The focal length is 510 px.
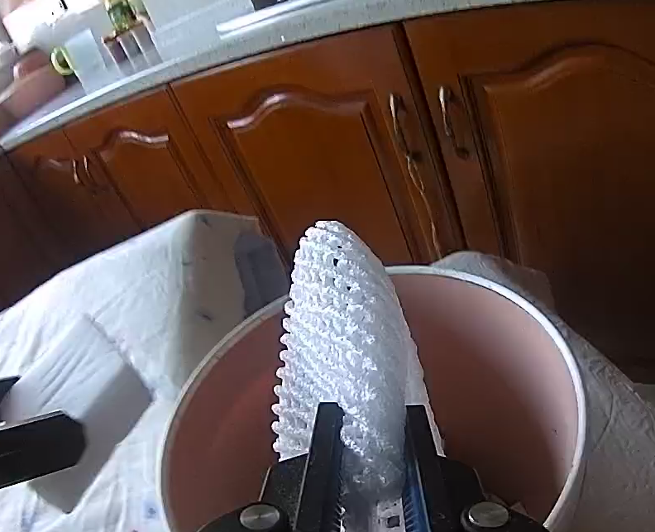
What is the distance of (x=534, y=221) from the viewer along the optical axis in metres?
0.684

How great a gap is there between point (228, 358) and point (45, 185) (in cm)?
133.8

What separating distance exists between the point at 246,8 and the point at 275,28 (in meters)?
0.426

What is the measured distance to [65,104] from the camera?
3.792 feet

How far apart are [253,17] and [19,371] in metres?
0.638

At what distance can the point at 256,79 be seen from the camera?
29.03 inches

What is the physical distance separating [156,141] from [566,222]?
0.759 meters

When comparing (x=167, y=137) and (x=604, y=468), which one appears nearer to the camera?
(x=604, y=468)

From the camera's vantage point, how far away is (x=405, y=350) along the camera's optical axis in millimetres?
135

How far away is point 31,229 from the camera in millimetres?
1427

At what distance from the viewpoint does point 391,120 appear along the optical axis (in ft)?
2.217

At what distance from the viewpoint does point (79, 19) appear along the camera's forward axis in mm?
1540

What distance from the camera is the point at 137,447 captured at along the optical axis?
11.01 inches

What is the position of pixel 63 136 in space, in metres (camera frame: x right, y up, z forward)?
(-0.661, 0.324, 1.122)

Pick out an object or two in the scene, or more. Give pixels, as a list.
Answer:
- white foam net sleeve (346, 332)

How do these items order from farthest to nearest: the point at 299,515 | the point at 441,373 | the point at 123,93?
the point at 123,93
the point at 441,373
the point at 299,515

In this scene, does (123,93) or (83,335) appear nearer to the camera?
(83,335)

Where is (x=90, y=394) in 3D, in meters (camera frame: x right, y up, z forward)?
(-0.086, -0.045, 0.165)
